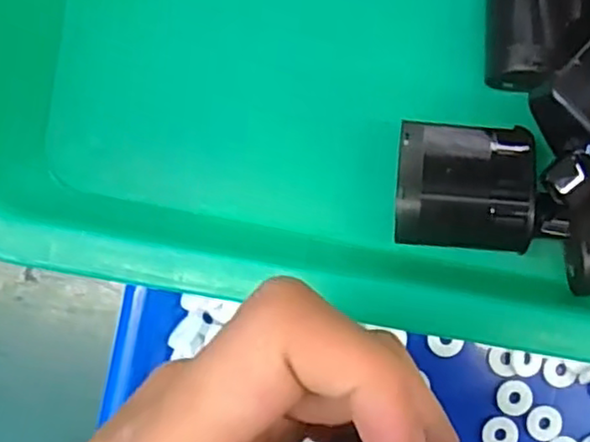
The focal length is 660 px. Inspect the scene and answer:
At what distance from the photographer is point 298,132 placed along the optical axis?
0.851 ft

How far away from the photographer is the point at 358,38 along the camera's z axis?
0.855 ft

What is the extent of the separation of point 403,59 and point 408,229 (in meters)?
0.09

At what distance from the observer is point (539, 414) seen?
230mm

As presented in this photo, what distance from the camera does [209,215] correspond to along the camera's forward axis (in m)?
0.25

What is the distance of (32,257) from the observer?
0.707 ft

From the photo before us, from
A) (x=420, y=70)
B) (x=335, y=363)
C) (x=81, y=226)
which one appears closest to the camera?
(x=335, y=363)

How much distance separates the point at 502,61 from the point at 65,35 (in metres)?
0.13

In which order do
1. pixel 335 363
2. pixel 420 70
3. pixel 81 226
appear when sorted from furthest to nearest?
pixel 420 70 → pixel 81 226 → pixel 335 363

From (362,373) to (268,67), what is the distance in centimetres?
15.8

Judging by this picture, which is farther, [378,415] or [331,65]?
[331,65]

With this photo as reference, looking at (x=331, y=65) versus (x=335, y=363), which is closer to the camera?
(x=335, y=363)

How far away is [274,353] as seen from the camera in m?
0.12

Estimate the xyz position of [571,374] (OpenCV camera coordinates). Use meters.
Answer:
(0.103, 0.056, 0.229)

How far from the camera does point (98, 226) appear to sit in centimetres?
22.9

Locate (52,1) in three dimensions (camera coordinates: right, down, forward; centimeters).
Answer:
(-6.7, -6.2, 23.4)

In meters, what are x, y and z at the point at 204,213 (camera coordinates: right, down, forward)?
(-0.029, -0.001, 0.246)

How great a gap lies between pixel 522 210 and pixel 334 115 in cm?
9.4

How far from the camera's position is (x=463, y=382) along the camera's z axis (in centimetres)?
23.6

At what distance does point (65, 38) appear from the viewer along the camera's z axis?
0.24 meters

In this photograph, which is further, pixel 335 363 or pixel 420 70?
pixel 420 70

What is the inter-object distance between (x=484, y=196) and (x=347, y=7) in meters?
0.10

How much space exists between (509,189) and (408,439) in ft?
0.31
